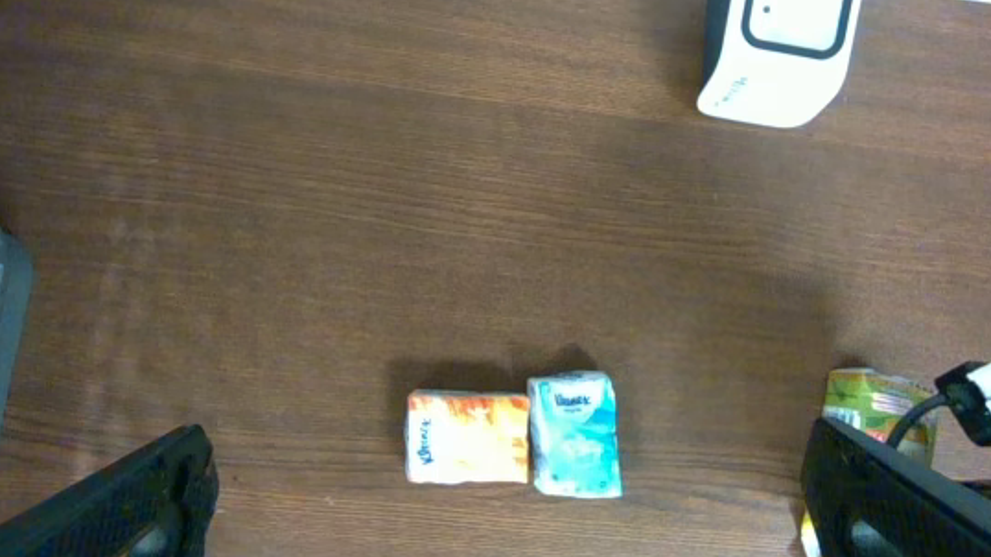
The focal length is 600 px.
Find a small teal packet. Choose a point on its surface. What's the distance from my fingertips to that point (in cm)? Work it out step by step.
Where the fingertips would meet: at (509, 455), depth ≈ 9.5 cm
Small teal packet: at (571, 397), depth ≈ 37.1 cm
Forward = object depth - fingertip depth = 37.1 - 9.5 = 27.6 cm
Right of the fingertips ≈ 3.6 cm
Down from the fingertips ≈ 6.2 cm
Straight-line distance = √(forward² + right² + down²) = √(27.6² + 3.6² + 6.2²) = 28.5 cm
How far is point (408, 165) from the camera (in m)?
0.43
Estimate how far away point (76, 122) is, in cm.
41.2
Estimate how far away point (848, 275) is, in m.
0.44
